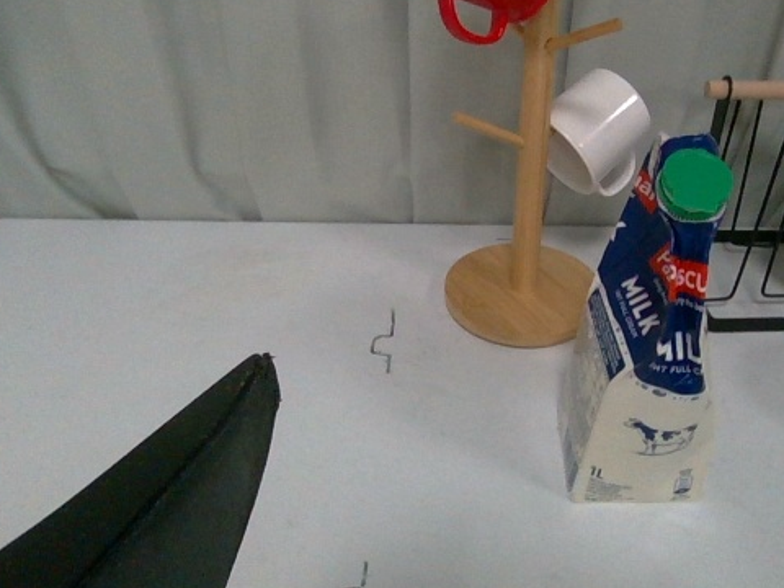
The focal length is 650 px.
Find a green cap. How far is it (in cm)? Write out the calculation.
Position in the image: (694, 185)
Edges: (662, 170), (725, 201)
Size in the image = √((725 - 662)² + (201 - 170)²) = 70 px
True size ≈ 3.0 cm
Distance from the camera = focal length × true size / size in the image = 650 × 3.0 / 70 = 27.9 cm
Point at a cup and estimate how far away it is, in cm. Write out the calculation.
Position in the image: (600, 116)
Edges: (578, 192), (613, 73)
Size in the image = √((613 - 578)² + (192 - 73)²) = 124 px
True size ≈ 9.3 cm
Distance from the camera = focal length × true size / size in the image = 650 × 9.3 / 124 = 48.8 cm
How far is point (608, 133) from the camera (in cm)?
47.0
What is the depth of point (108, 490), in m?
0.07
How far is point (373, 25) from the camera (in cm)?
51.0
